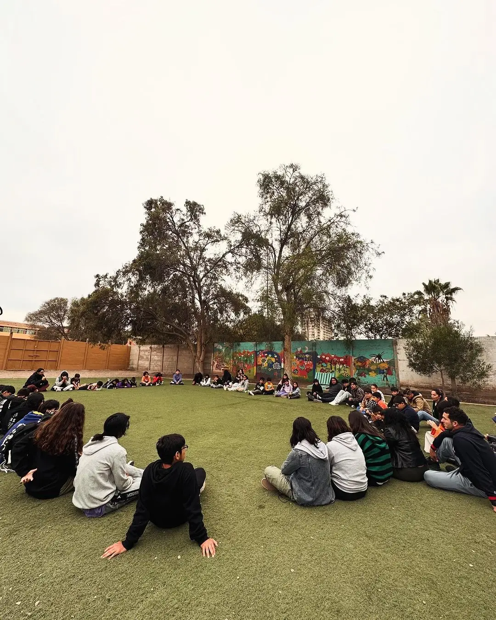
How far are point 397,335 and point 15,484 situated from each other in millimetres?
18776

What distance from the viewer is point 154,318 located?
20.2 metres

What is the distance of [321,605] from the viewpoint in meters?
1.83

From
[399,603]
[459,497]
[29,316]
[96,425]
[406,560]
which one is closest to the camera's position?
[399,603]

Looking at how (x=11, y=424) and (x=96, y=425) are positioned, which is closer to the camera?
(x=11, y=424)

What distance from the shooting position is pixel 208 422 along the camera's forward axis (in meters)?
7.05

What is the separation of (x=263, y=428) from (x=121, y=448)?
4.23 meters

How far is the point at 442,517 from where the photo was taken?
296cm

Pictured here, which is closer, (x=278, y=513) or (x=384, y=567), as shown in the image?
(x=384, y=567)

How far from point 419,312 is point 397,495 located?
17.5 metres

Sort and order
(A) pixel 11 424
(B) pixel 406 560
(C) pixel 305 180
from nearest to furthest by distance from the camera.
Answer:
(B) pixel 406 560 → (A) pixel 11 424 → (C) pixel 305 180

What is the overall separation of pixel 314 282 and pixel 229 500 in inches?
493

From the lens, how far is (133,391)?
13.0 metres

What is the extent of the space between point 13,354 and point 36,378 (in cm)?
1427

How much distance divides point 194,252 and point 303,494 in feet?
57.2

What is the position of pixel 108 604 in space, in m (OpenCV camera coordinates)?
(-0.91, 1.92, 1.81)

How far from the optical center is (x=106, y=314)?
1875 cm

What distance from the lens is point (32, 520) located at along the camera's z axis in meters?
2.80

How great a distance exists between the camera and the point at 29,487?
10.3 ft

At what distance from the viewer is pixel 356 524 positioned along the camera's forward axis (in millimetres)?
2791

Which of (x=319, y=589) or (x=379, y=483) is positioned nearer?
(x=319, y=589)

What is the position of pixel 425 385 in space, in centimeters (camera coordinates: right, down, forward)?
(823, 348, 1287)

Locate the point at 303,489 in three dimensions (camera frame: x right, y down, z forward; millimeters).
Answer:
(630, 2031, 3133)
